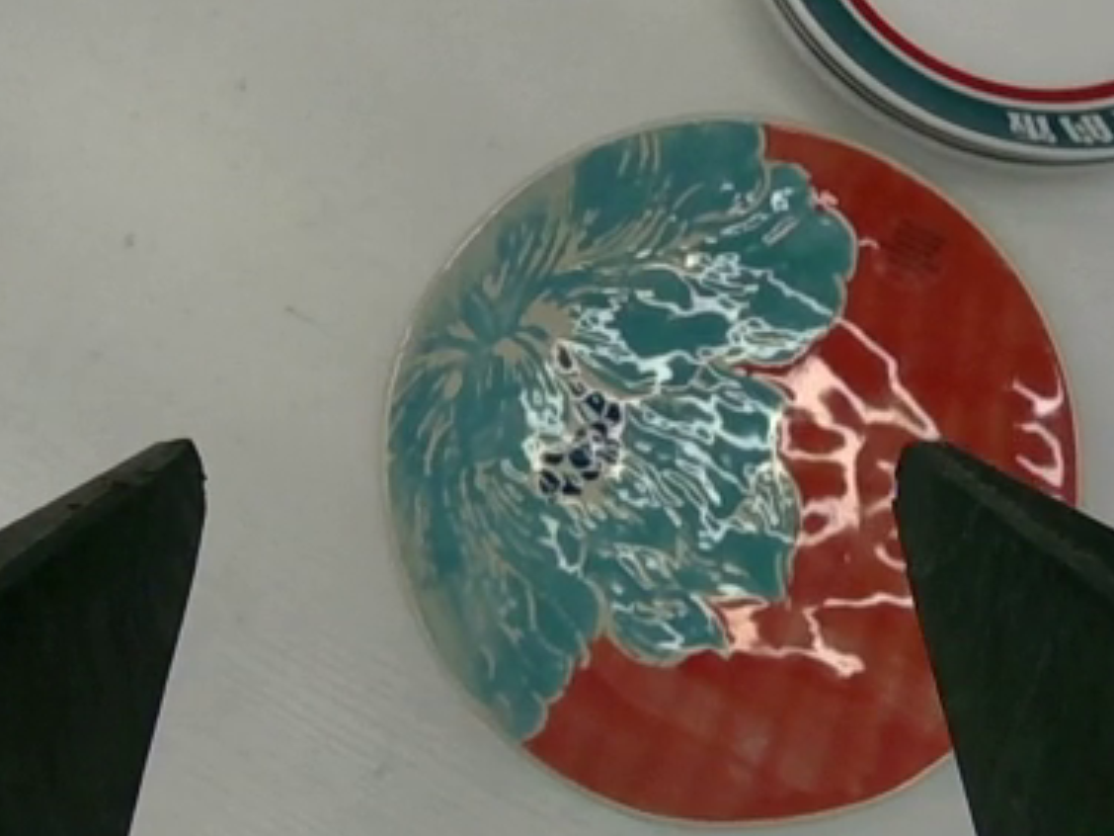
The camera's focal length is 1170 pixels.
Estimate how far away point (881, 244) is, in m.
0.373
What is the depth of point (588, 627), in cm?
35.7
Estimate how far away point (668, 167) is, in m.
0.373
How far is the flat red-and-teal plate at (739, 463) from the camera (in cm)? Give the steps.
Real span ~ 21.2 cm
Opposite edges: (558, 771), (873, 156)
Apparent span = sqrt((873 - 558)**2 + (771 - 156)**2) = 691 px
Depth = focal length * real span / apparent span = 1170 * 21.2 / 691 = 35.9 cm
